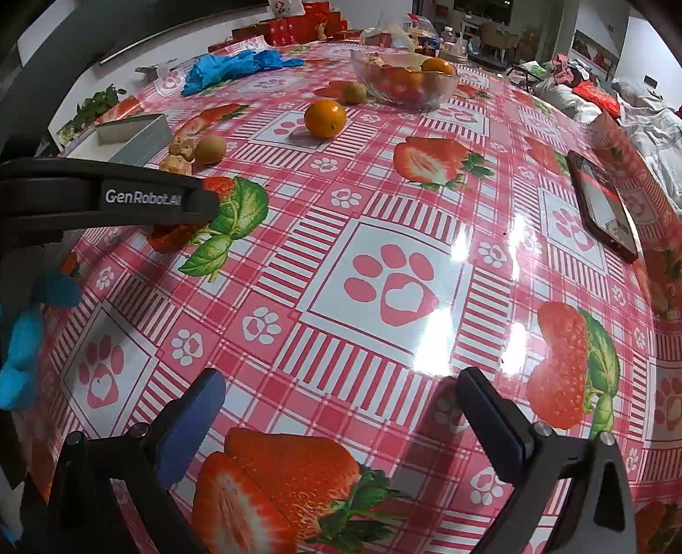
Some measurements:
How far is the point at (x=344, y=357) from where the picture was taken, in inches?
4.5 inches
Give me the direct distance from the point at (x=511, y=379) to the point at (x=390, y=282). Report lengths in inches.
3.1 inches
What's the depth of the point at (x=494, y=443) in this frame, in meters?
0.067 meters
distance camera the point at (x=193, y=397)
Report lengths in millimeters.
79 millimeters
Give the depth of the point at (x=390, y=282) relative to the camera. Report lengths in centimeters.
13.3 centimeters
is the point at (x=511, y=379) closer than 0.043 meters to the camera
No
